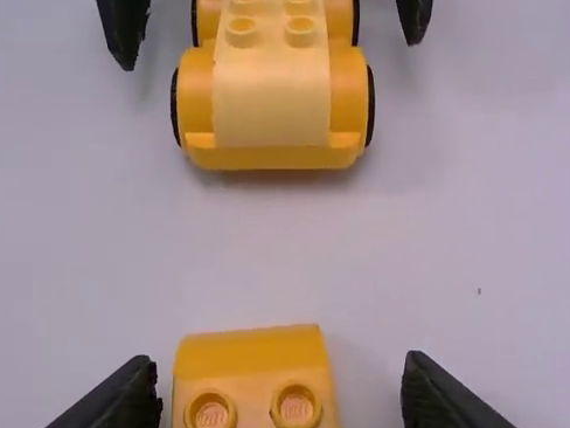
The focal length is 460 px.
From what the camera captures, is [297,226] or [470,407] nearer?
[470,407]

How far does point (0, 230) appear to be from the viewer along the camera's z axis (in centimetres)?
13.8

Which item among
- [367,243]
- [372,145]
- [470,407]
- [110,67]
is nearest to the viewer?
[470,407]

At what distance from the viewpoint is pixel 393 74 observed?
0.181 meters

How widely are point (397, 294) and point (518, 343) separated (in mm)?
32

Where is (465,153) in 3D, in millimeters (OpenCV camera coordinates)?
(61, -20, 155)

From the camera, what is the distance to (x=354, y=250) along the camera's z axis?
13.2 cm

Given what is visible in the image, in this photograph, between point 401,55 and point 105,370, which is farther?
point 401,55

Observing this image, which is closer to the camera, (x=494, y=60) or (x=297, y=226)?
(x=297, y=226)

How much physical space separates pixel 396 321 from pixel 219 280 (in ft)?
0.160

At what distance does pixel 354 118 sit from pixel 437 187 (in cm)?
3.8

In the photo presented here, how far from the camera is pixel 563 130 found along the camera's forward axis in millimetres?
162

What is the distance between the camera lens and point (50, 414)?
10.6cm

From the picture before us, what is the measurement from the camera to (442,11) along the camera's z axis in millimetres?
209

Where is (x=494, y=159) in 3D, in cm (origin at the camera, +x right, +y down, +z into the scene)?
(7.0, -1.8, 15.4)

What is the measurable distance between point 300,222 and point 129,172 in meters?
0.060

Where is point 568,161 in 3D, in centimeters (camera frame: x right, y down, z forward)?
(9.4, -1.7, 15.3)

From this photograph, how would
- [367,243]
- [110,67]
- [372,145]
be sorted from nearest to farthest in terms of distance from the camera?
1. [367,243]
2. [372,145]
3. [110,67]

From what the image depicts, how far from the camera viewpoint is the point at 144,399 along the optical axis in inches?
3.42

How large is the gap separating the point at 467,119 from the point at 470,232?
0.050m

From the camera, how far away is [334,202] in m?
0.143

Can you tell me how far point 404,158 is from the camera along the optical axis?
15.4 centimetres
